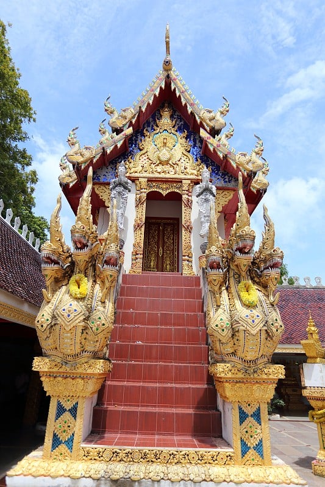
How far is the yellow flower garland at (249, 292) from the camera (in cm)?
363.9
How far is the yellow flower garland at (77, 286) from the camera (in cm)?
359.2
